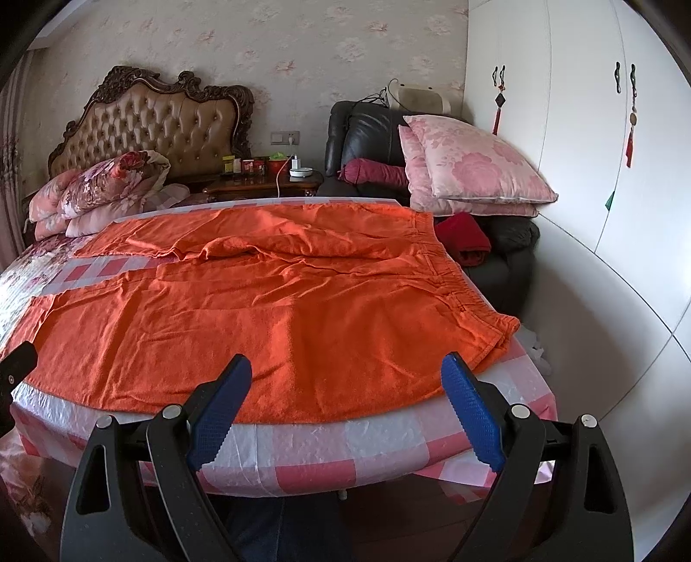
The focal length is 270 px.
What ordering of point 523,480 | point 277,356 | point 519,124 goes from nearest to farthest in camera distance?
point 523,480 < point 277,356 < point 519,124

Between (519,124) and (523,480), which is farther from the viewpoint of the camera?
(519,124)

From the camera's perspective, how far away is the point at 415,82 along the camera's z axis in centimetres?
121.2

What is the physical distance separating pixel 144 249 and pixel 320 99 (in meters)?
1.361

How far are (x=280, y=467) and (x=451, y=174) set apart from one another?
86.9cm

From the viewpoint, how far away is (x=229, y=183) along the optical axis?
1.149 metres

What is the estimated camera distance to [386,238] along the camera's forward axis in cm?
38.9

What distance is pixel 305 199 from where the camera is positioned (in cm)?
60.2

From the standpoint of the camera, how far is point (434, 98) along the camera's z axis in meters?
1.087

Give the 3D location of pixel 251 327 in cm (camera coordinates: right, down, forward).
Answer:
(-9.2, 3.8, 24.5)

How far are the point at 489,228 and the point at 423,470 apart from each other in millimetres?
925

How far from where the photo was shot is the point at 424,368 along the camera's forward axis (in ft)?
0.728

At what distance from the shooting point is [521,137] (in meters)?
0.841

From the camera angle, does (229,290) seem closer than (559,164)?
Yes

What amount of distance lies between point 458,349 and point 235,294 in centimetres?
24.3

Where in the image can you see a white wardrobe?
[583, 130]

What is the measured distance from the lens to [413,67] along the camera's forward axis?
1.151 metres

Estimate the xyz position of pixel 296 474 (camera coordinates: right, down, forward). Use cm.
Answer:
(-3.5, 12.8, 14.9)
